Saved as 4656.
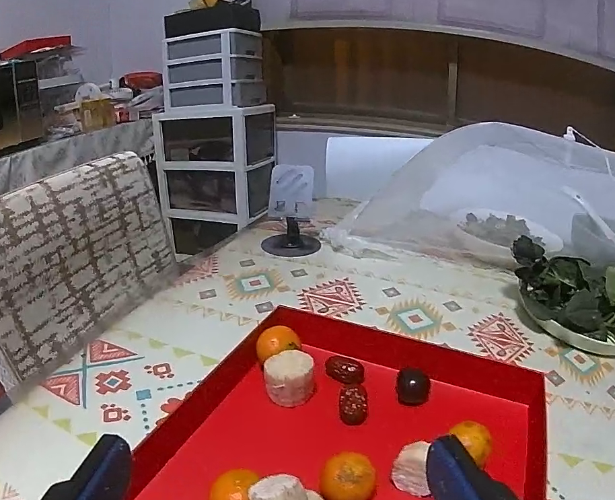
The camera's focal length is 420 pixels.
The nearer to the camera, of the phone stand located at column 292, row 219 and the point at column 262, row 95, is the phone stand located at column 292, row 219.
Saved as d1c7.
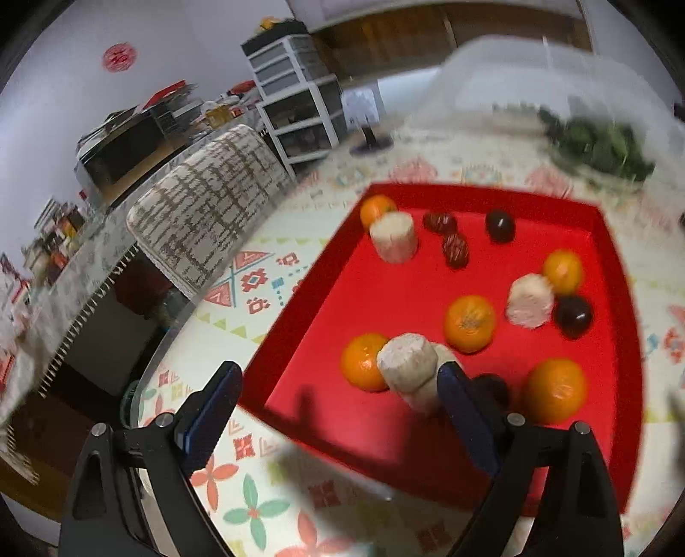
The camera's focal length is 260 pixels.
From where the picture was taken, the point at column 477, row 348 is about 132 mm away.
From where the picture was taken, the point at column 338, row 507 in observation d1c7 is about 110 mm away.
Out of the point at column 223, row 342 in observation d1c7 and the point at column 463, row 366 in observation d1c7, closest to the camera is the point at column 463, row 366 in observation d1c7.
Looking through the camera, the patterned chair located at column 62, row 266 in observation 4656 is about 528 mm away.
